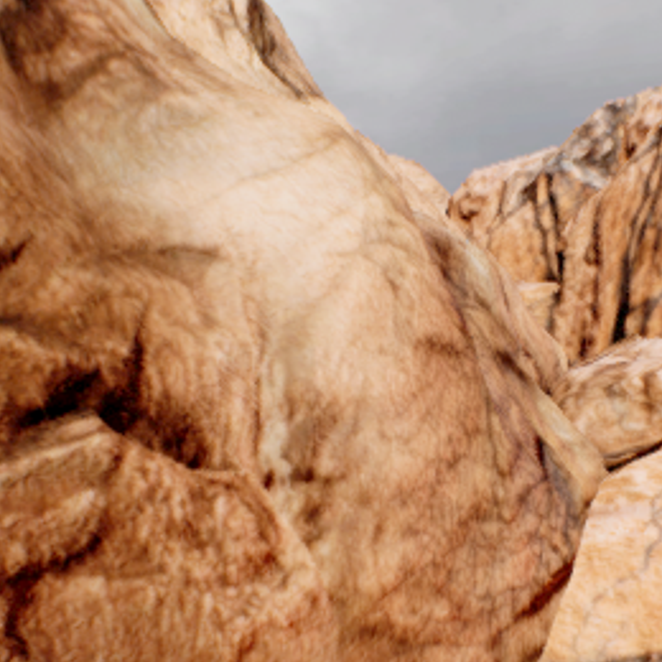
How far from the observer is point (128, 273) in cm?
781

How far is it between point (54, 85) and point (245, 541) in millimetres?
4482

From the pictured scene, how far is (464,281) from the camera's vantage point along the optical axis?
40.5 feet

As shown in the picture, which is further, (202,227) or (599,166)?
(599,166)

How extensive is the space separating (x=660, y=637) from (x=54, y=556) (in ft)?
23.3

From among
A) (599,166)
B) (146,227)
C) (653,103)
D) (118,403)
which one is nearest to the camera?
(118,403)

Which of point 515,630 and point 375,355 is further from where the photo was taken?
point 515,630

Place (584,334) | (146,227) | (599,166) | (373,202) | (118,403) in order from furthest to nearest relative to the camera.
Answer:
(599,166) > (584,334) > (373,202) > (146,227) > (118,403)

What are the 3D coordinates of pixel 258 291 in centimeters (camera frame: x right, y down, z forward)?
(-65, -37, 826)

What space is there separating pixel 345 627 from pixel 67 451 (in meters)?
3.04

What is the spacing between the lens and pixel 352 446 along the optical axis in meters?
7.90

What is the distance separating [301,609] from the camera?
7391 millimetres

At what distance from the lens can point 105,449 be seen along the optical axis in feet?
22.0

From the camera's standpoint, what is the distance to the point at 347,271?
8.36 meters

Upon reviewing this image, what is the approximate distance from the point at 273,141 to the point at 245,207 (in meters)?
1.05

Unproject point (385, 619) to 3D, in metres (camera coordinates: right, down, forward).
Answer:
(0.57, 2.87, 7.95)

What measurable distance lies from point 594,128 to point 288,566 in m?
40.3

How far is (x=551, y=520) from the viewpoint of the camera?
33.3ft

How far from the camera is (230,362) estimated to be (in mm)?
7787

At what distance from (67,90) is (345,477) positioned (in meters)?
4.41

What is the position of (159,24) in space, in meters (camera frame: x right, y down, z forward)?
(-1.80, -3.37, 9.69)

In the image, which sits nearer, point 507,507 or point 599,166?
point 507,507

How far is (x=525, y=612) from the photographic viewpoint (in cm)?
965
